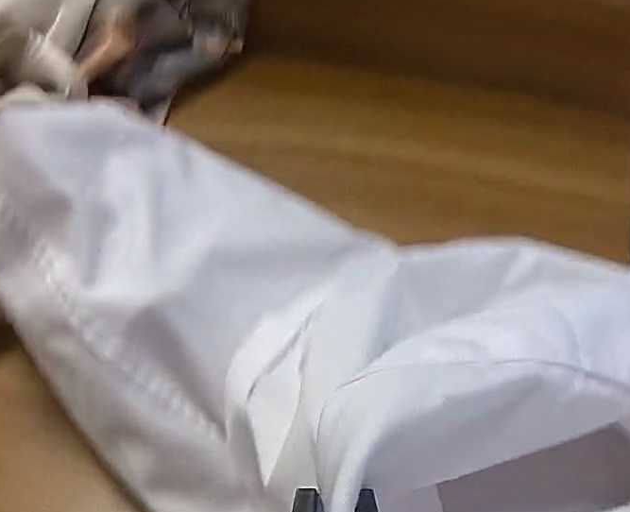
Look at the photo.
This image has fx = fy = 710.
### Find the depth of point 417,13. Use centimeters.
~44.8 cm

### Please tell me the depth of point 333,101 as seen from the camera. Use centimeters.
~45.4 cm

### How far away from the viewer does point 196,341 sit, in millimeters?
~250 mm

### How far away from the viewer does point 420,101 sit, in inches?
~18.1 in

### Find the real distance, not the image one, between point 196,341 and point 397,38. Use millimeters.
~293 mm

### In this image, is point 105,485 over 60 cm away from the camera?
no

